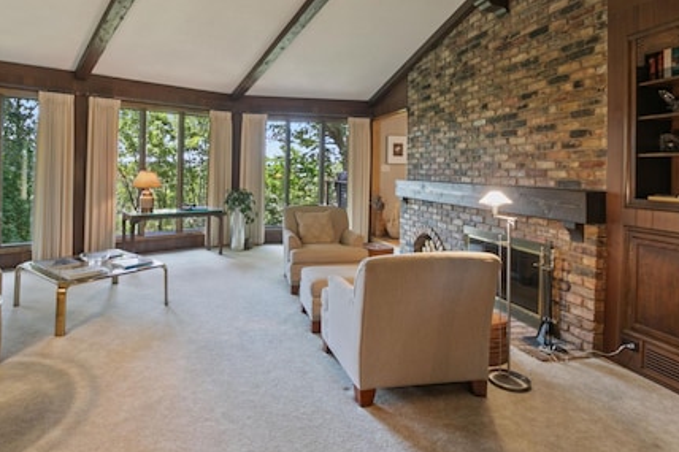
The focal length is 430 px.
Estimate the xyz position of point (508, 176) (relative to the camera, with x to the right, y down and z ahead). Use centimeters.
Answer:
(150, -47, 418)

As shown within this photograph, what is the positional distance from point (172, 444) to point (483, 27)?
4589 millimetres

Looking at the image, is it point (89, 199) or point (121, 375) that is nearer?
point (121, 375)

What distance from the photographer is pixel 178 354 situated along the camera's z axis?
2.90 m

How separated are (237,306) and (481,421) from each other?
2.29 meters

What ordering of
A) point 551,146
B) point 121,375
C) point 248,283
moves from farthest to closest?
point 248,283 > point 551,146 > point 121,375

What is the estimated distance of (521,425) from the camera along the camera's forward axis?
2424mm

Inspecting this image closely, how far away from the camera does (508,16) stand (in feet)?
13.7

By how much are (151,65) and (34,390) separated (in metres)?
4.41

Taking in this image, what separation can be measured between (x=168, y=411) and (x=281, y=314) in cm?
165

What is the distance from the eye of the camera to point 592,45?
333 cm

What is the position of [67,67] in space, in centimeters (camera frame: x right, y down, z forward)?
(-346, -202, 489)

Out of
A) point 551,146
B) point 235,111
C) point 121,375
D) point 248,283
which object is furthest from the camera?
point 235,111

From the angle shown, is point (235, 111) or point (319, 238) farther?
point (235, 111)

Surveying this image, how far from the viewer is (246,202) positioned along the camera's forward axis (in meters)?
6.57

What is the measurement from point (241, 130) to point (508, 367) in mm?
5242

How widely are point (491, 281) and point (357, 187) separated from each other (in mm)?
5147

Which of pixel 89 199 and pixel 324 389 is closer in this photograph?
pixel 324 389

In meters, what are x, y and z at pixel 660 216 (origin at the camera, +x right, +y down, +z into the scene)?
(1.95, -0.08, 2.99)

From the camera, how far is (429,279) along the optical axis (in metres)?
2.39

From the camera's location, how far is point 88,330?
3.16m

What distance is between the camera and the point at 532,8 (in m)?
3.88

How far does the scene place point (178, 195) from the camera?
651 cm
